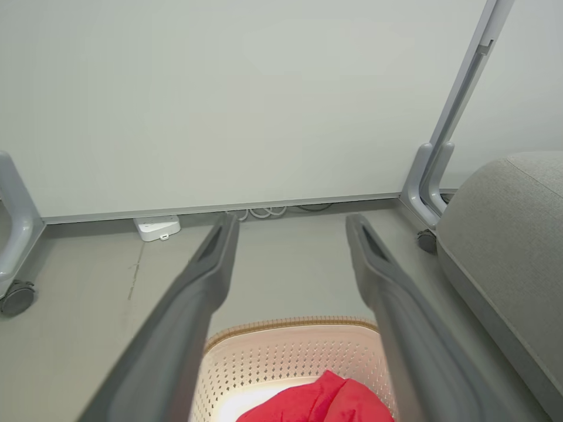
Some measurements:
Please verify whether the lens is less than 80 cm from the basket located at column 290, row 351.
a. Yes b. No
a.
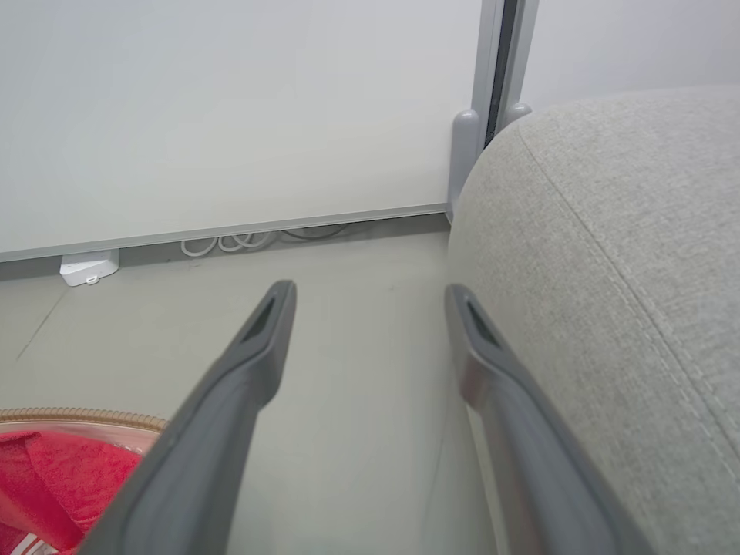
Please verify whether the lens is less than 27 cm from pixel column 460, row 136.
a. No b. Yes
a.
